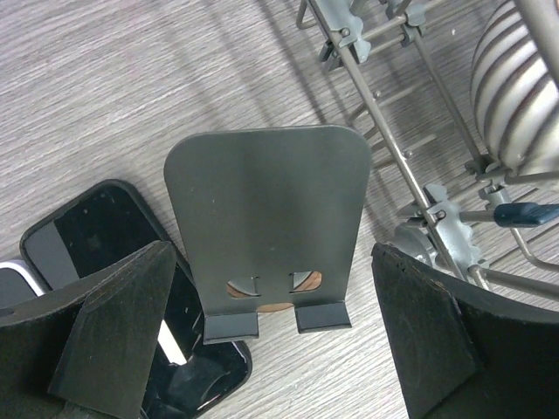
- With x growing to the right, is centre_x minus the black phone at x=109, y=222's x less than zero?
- no
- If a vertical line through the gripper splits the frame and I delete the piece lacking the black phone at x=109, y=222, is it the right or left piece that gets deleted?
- right
